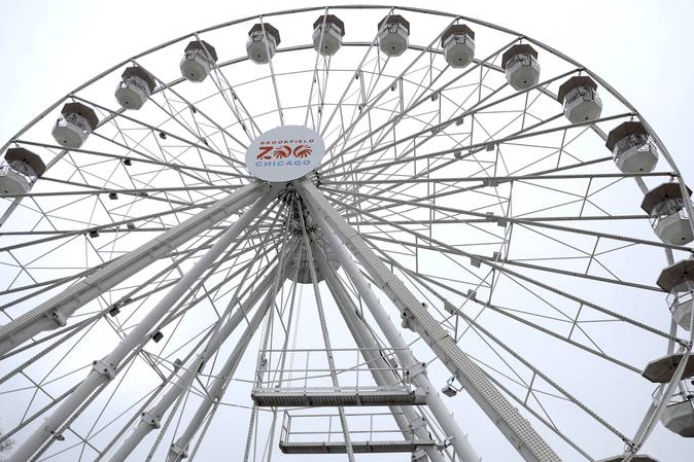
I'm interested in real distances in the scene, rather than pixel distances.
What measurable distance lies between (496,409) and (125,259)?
7386mm

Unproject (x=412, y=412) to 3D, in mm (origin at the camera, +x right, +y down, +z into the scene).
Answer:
(1501, 4158, 14155)

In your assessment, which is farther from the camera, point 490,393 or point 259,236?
point 259,236

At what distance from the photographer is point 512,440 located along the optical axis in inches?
313

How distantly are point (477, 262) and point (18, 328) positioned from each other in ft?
28.4

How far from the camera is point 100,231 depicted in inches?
535

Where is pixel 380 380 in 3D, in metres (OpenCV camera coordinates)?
(0.76, 3.40, 14.07)

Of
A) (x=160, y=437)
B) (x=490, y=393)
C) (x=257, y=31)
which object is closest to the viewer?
(x=490, y=393)

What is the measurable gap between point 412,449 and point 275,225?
6161 mm

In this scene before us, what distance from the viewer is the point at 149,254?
39.7ft

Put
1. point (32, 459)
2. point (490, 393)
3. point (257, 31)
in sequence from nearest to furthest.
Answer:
point (490, 393)
point (32, 459)
point (257, 31)

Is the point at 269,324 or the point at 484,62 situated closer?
the point at 269,324

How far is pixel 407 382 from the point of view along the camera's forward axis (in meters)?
10.2

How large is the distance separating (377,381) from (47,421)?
272 inches

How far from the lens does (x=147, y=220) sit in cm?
1403

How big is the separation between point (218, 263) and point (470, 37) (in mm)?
8697

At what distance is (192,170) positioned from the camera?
14.3 m

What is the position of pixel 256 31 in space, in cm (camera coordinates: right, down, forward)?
(-259, -575, 1785)

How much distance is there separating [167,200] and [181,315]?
2.80 meters

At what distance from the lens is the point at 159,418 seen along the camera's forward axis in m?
13.5

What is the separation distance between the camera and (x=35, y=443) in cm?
975

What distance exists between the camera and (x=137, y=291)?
1330 cm
